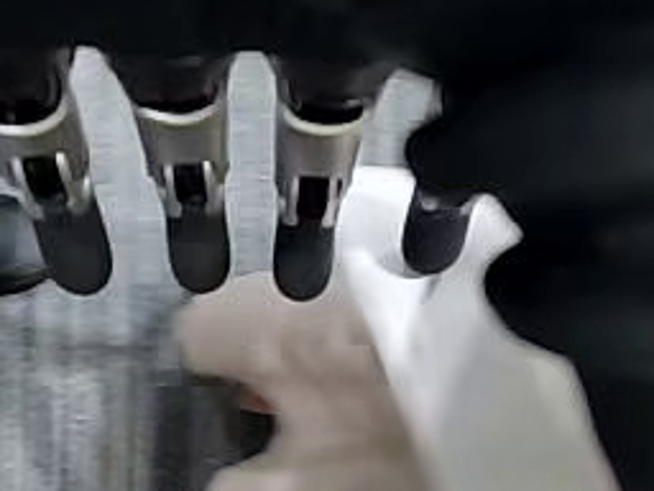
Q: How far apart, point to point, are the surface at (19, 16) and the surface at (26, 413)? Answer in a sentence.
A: The Euclidean distance from the surface at (19, 16) to the surface at (26, 413) measures 528 mm.
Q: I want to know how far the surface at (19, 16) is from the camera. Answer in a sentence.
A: The surface at (19, 16) sits 79 mm from the camera.
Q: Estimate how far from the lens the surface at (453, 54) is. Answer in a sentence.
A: Seen from the camera, the surface at (453, 54) lies at a depth of 68 mm.
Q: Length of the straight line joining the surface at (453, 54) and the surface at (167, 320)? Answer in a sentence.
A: Measured in 3D, the distance from the surface at (453, 54) to the surface at (167, 320) is 527 mm.
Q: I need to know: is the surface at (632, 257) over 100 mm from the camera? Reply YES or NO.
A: NO
